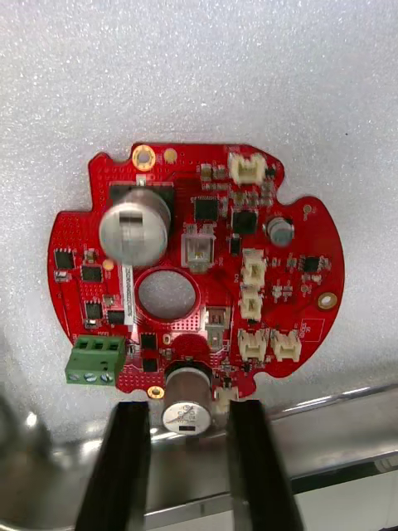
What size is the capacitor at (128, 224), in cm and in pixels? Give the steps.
Physical size ~ 1.5 cm
Endpoints: (102, 218), (167, 233)
Apparent size = sqrt((167 - 102)**2 + (233 - 218)**2) = 67 px
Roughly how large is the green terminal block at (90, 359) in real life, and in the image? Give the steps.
Physical size ~ 1.7 cm
Endpoints: (69, 358), (123, 362)
Apparent size = sqrt((123 - 69)**2 + (362 - 358)**2) = 54 px
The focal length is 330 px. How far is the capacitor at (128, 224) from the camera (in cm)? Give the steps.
Depth = focal length * physical size / apparent size = 330 * 1.5 / 67 = 7.4 cm
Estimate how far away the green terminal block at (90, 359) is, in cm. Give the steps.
Depth = focal length * physical size / apparent size = 330 * 1.7 / 54 = 10.4 cm
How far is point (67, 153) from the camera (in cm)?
8.9
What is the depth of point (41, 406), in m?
0.12
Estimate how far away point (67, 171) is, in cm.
9.0
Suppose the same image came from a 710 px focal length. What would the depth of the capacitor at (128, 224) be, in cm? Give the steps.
Depth = focal length * physical size / apparent size = 710 * 1.5 / 67 = 15.9 cm
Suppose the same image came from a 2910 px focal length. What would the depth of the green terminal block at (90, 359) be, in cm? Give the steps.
Depth = focal length * physical size / apparent size = 2910 * 1.7 / 54 = 91.6 cm
